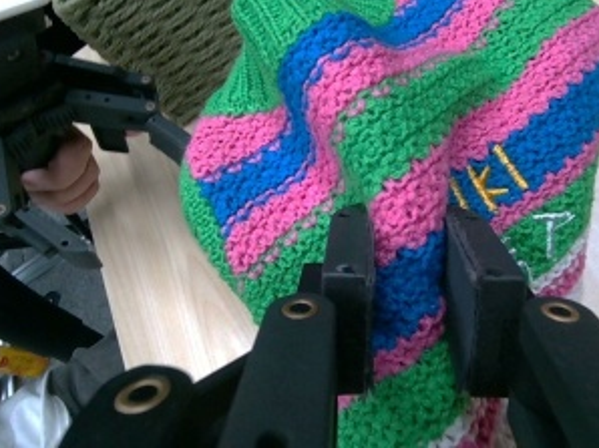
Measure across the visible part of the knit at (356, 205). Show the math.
True span ≈ 10.7 cm
Edge pixels: (183, 205), (589, 205)
Span in pixels = 589 - 183 = 406 px
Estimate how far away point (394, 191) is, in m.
0.087
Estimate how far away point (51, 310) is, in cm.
51.8
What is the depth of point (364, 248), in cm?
7.8
